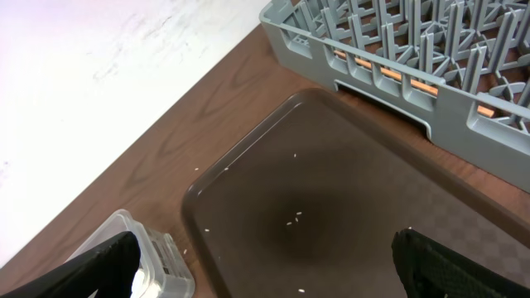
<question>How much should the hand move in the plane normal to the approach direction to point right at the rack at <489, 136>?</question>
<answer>right by 210 millimeters, then down by 27 millimeters</answer>
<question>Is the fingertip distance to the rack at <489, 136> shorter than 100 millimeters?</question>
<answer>nope</answer>
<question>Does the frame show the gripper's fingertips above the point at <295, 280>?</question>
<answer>yep</answer>
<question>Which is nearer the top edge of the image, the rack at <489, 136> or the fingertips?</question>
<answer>the rack at <489, 136></answer>
